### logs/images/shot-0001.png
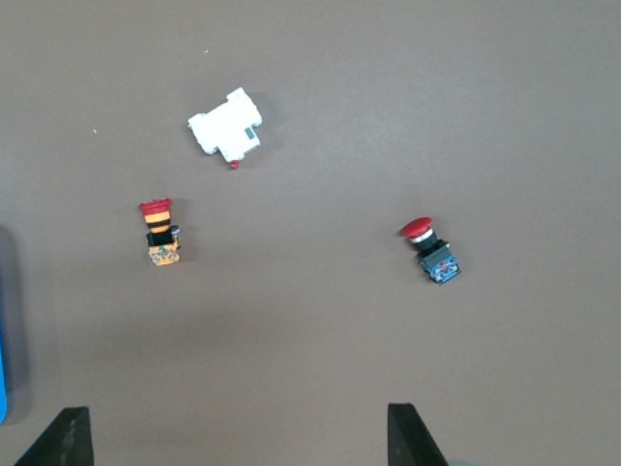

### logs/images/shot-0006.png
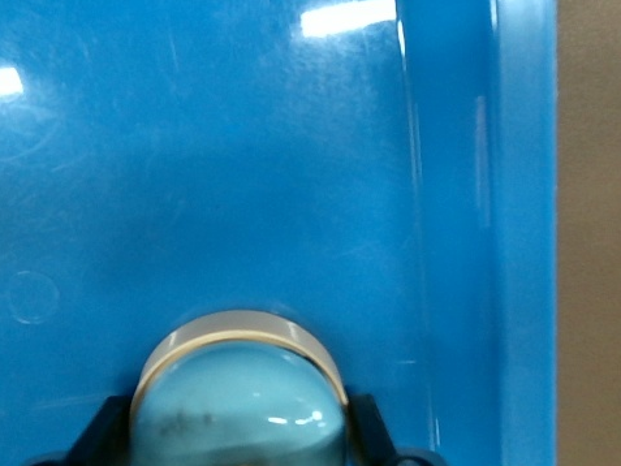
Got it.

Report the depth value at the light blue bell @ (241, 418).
4.9 inches
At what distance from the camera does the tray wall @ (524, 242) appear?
4.7 inches
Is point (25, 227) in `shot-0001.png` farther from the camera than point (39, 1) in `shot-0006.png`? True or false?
true
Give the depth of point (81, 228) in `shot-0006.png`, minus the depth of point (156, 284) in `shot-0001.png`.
-19.0 inches
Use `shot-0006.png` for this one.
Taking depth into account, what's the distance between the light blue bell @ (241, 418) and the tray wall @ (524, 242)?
3.1 inches
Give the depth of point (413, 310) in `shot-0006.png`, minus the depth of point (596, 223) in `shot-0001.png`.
-19.5 inches
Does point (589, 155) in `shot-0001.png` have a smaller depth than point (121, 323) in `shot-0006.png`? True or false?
false
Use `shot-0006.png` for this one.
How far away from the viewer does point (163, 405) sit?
5.0 inches
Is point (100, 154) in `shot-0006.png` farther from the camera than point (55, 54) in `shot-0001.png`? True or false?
false
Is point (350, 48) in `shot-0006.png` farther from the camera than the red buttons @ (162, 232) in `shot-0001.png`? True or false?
false
